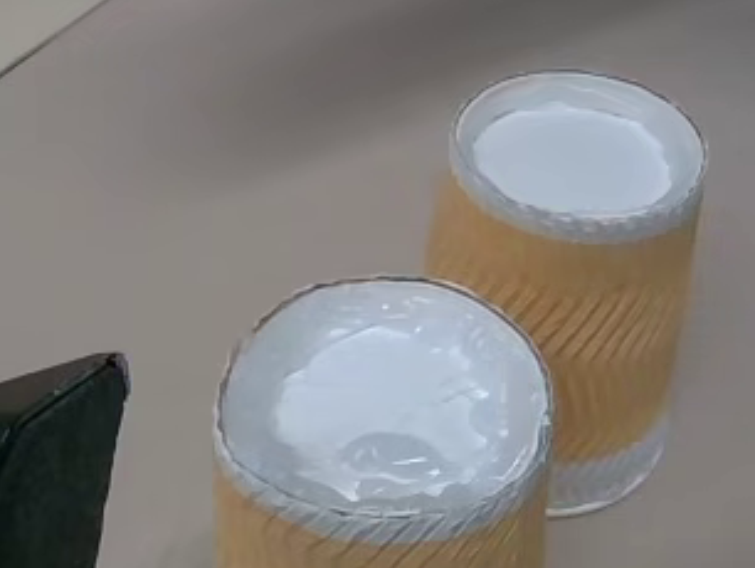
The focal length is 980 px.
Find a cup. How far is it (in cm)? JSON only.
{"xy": [571, 198], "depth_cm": 19.9}
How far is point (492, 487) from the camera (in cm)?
14.8
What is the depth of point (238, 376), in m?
0.163
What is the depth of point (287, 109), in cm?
34.8
